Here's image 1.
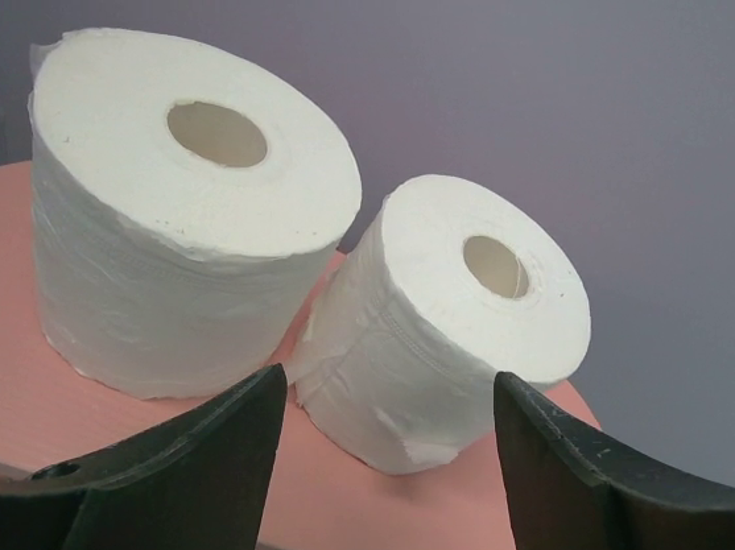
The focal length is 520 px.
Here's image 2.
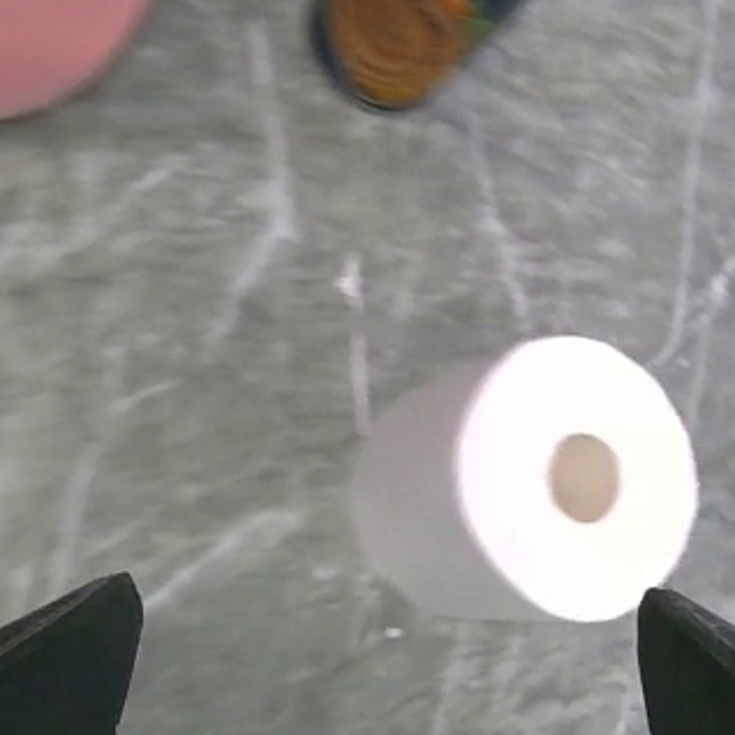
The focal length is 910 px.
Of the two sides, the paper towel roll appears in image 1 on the left.
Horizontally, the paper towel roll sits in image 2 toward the right.
